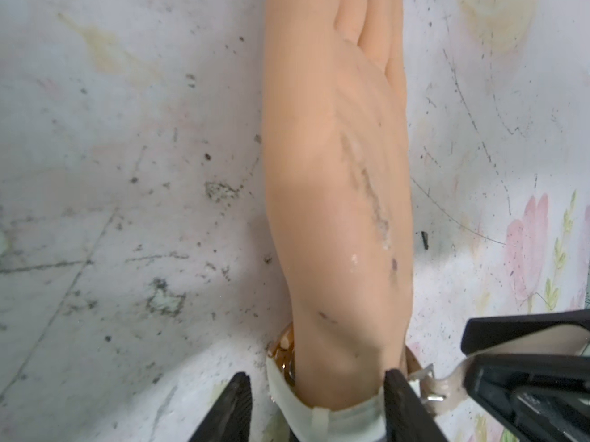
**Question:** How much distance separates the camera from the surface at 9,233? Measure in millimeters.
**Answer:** Approximately 81 millimeters.

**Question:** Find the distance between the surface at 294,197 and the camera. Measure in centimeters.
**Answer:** It's 8.3 centimeters away.

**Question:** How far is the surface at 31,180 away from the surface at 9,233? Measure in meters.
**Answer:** Around 0.013 meters, point to point.

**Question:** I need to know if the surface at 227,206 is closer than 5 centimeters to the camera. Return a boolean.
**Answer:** False

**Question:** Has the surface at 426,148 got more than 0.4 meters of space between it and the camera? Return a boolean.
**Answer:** False

